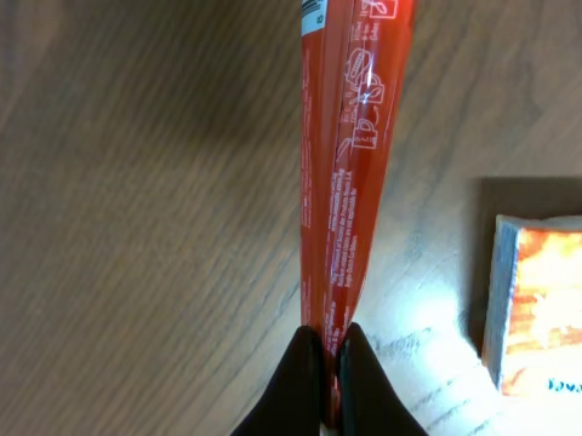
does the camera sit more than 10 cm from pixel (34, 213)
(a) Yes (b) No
a
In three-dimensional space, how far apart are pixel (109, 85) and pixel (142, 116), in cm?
1.9 cm
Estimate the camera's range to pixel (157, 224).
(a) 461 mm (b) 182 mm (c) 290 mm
b
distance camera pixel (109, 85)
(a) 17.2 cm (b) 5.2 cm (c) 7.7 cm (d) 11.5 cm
a
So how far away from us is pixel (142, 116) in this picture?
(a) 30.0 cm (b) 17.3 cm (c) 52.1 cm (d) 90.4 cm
b
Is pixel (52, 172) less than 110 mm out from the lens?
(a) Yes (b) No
b
